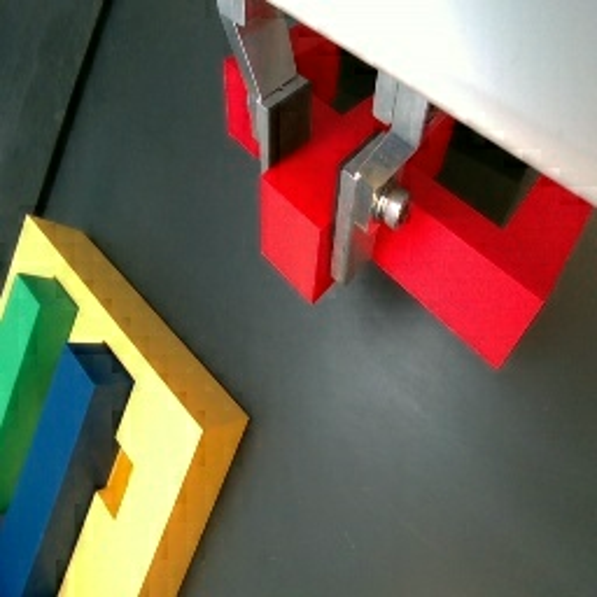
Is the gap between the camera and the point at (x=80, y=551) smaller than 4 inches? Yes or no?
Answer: No.
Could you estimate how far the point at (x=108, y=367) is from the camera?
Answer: About 9.3 inches.
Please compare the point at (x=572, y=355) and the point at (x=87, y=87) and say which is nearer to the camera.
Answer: The point at (x=572, y=355).
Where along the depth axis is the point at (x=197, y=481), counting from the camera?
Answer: About 9.0 inches.
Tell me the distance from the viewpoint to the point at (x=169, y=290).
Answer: About 11.9 inches.
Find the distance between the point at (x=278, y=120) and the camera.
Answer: About 5.4 inches.
